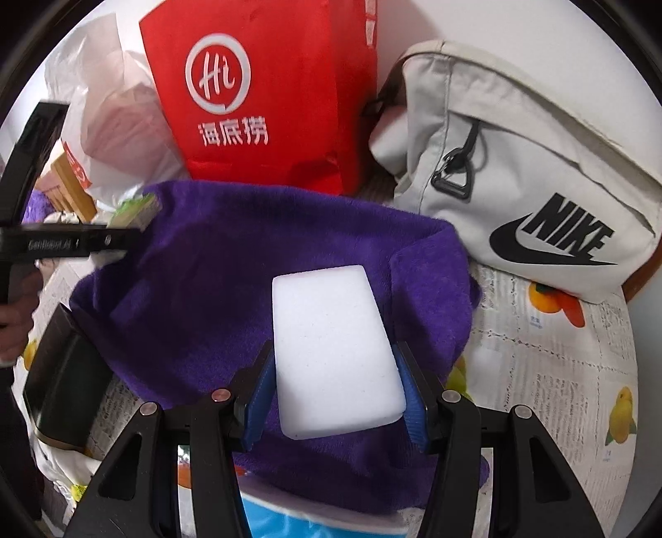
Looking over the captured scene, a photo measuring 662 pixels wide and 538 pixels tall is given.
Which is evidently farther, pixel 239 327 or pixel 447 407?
pixel 239 327

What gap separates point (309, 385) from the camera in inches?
3.65

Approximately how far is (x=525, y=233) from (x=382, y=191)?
0.551ft

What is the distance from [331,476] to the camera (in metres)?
0.105

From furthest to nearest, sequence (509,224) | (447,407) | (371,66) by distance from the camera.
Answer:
1. (371,66)
2. (509,224)
3. (447,407)

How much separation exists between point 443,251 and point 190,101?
0.925ft

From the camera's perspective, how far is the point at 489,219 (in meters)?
0.168

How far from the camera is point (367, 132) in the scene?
0.743 feet

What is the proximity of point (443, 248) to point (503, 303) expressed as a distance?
83 mm

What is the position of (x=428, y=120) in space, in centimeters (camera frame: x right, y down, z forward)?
(7.2, -12.7, 16.2)

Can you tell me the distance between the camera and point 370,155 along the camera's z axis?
253 millimetres

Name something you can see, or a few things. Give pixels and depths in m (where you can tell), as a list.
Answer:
- counter (557, 372)
- purple towel (207, 289): 0.202 m
- beige Nike bag (516, 166): 0.134 m
- green tissue pack (135, 210): 0.171 m
- red paper bag (269, 104): 0.170 m

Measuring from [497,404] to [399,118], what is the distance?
24.4 cm

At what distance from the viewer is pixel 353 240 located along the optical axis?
0.717 feet

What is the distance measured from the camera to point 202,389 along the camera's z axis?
153 mm

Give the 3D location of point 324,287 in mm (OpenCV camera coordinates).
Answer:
(-6, 3, 127)

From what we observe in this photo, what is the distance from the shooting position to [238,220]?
24.5cm

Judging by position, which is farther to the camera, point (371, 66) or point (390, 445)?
point (371, 66)
